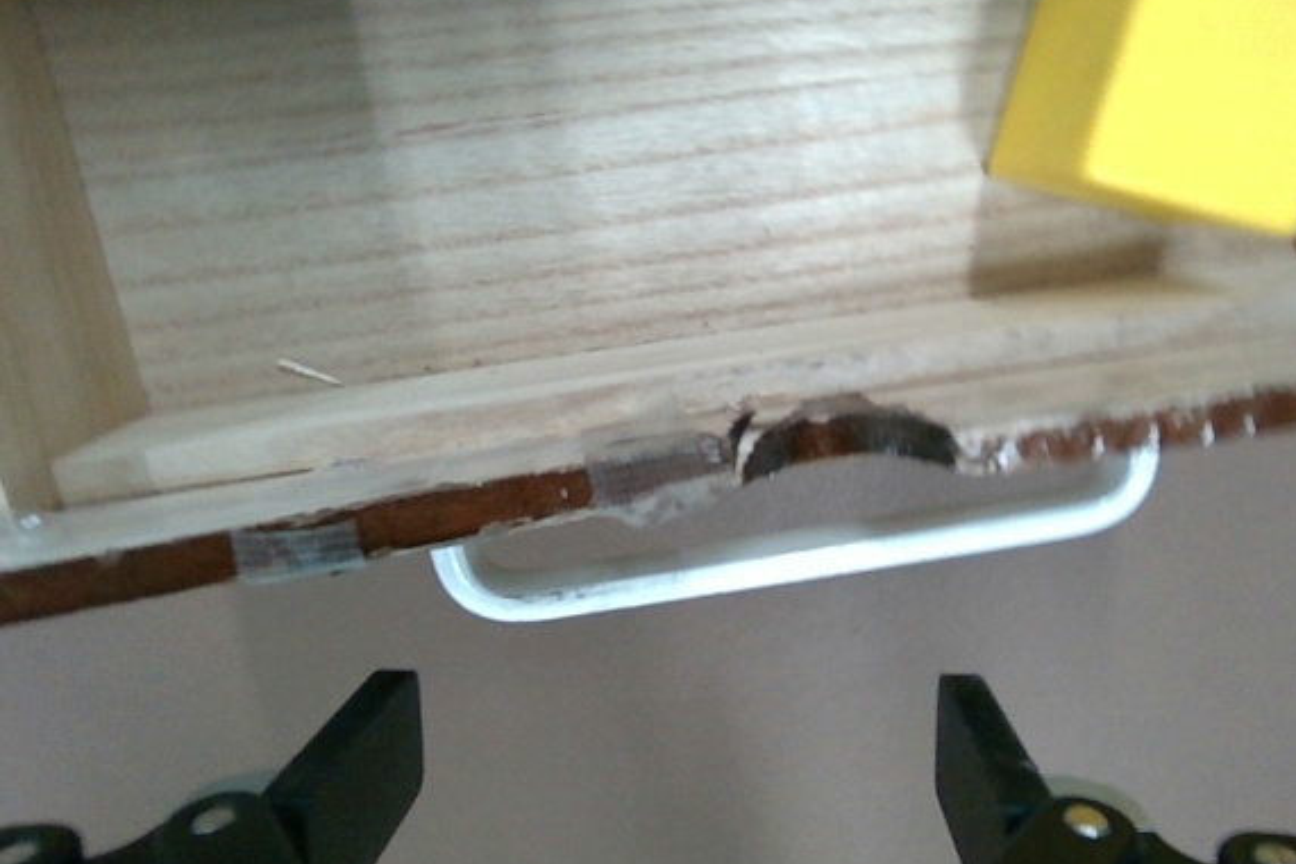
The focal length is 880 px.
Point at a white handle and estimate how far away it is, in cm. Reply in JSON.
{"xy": [495, 593], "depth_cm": 19.4}
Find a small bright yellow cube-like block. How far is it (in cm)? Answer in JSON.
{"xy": [1192, 60], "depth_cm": 16.3}
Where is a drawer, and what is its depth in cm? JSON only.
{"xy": [441, 173], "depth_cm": 20.0}
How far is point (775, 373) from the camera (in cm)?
18.1
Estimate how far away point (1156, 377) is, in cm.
17.0
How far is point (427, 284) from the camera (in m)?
0.205
